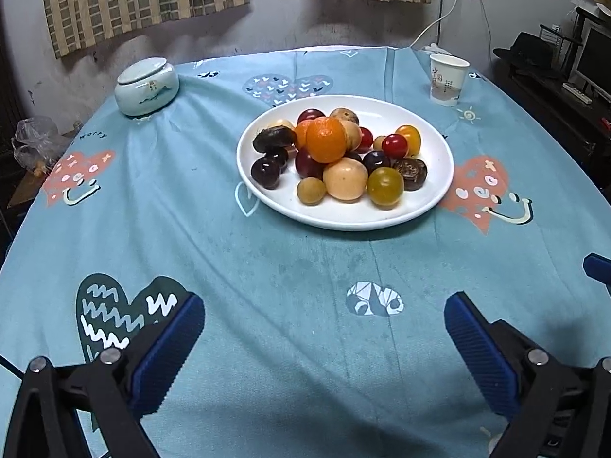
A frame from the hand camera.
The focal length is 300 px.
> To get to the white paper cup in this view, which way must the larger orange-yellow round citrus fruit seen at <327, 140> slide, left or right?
right
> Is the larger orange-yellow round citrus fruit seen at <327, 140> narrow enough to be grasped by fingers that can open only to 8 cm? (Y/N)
Y
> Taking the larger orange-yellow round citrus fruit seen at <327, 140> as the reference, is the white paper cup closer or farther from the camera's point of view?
farther
